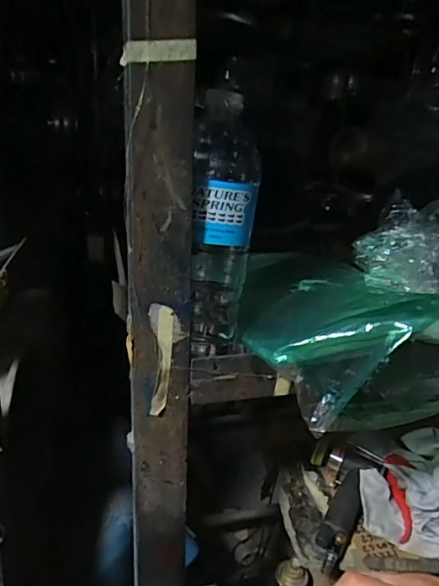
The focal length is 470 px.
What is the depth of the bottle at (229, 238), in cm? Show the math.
Edges: (227, 89), (224, 354)
Real span ≈ 22.5 cm
Span in pixels = √((227 - 224)² + (354 - 89)²) = 265 px
Depth = focal length · real span / span in pixels = 470 · 22.5 / 265 = 39.9 cm
